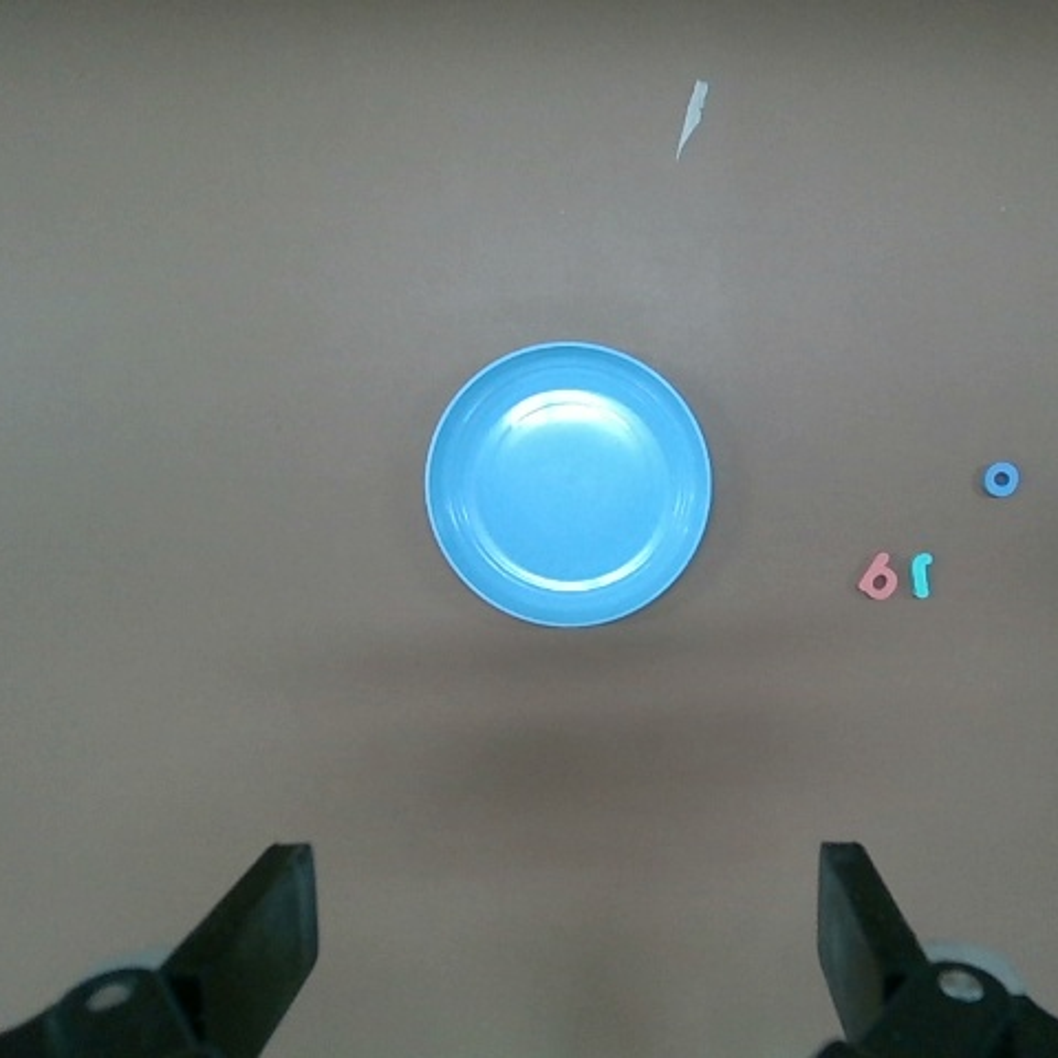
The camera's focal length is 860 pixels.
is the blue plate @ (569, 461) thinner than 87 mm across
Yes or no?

No.

